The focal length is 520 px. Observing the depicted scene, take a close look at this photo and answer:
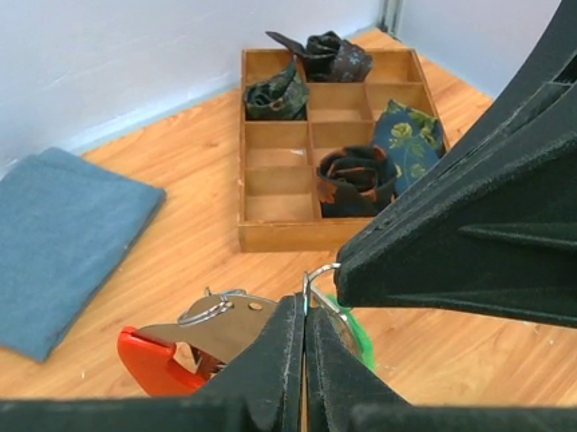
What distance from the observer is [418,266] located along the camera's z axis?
0.138 meters

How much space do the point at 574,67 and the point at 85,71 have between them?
2.128 feet

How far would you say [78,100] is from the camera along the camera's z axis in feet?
2.269

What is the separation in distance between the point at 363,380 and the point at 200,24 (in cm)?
72.5

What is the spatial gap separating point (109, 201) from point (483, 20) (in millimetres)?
617

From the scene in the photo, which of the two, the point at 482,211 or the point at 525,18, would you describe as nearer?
the point at 482,211

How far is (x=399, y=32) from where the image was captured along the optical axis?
3.158ft

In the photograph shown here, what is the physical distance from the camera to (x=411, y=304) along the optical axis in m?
0.142

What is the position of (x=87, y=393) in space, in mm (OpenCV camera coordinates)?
(-187, 166, 481)

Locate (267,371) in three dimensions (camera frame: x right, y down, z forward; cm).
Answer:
(-0.4, 2.8, 9.2)

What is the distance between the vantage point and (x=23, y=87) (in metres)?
0.637

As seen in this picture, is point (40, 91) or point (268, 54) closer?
point (40, 91)

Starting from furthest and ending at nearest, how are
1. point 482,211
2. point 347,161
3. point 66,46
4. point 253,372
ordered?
point 66,46 > point 347,161 > point 482,211 > point 253,372

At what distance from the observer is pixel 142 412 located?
34mm

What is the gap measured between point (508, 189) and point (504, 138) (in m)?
0.014

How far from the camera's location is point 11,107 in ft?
2.106

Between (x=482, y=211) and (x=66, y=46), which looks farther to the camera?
(x=66, y=46)

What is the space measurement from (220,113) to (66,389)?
433mm

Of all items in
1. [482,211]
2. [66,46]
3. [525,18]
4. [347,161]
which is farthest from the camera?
[525,18]

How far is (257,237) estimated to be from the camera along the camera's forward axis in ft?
1.890

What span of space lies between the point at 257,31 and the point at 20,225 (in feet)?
1.438

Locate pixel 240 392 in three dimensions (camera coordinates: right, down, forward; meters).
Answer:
(-0.008, 0.028, 0.083)

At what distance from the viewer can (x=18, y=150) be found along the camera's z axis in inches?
26.71
